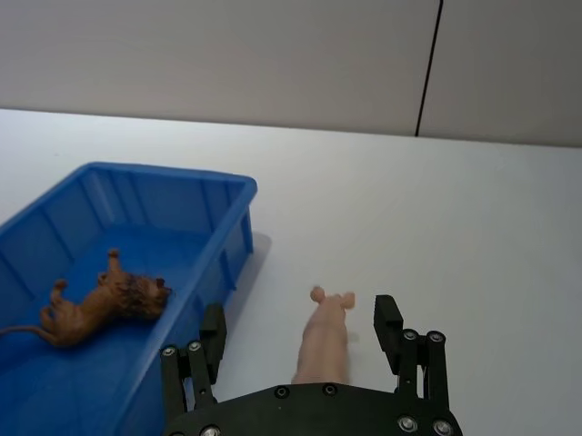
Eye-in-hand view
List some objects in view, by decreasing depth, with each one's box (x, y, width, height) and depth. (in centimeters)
blue plastic bin: [0, 164, 256, 272]; 36.2 cm
brown toy lion: [0, 249, 171, 99]; 26.8 cm
pink toy pig: [293, 286, 62, 98]; 20.9 cm

